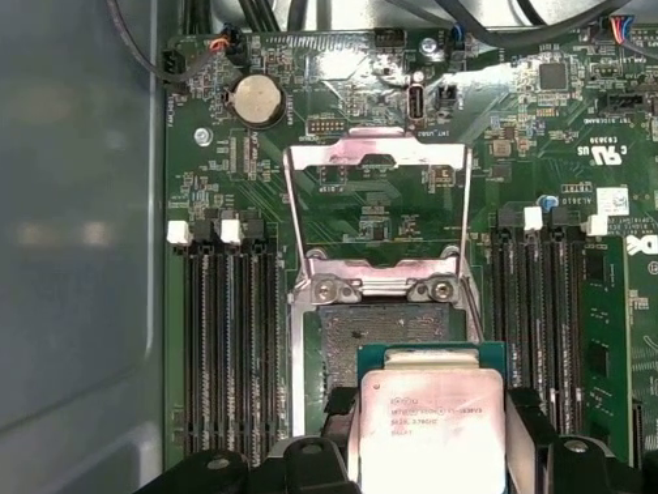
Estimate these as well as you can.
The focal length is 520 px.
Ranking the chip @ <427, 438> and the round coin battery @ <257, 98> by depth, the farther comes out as the round coin battery.
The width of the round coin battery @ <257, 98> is 2.4 cm.
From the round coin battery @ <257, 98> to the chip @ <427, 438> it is 14.3 cm.
